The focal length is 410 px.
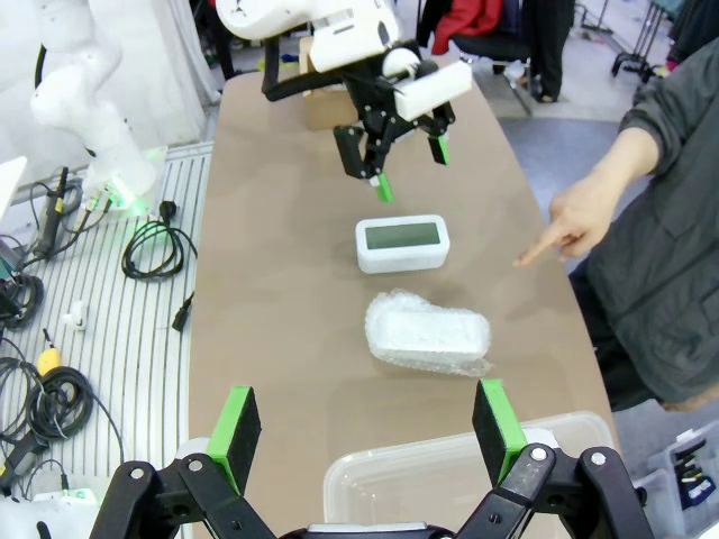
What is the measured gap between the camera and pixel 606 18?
10.386 feet

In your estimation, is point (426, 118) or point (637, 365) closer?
point (426, 118)

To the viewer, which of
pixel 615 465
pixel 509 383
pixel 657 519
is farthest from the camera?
pixel 657 519

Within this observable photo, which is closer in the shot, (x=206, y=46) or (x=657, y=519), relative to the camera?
(x=657, y=519)

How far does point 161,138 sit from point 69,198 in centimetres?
122.7

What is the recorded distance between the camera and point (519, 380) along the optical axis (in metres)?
0.528

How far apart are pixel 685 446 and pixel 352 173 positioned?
1.637 meters

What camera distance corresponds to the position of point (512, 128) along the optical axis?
2115 mm

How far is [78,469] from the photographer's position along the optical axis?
0.574 meters

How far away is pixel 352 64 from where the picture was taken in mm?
352

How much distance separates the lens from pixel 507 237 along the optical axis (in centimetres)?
64.9

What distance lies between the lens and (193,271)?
31.01 inches

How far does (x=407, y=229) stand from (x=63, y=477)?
73.4 centimetres

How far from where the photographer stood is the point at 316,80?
399mm

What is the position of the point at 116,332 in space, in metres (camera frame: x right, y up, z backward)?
(-0.494, -0.111, -0.723)

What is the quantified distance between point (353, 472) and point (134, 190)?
0.819 m

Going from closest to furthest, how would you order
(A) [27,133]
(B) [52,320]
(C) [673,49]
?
1. (B) [52,320]
2. (A) [27,133]
3. (C) [673,49]

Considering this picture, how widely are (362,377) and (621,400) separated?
1.987ft

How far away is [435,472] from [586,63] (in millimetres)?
3394

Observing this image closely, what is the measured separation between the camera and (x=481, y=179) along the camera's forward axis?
0.715 meters

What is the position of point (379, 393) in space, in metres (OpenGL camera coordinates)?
(0.025, -0.153, -0.527)

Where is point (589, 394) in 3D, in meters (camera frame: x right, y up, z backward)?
(0.331, -0.168, -0.510)
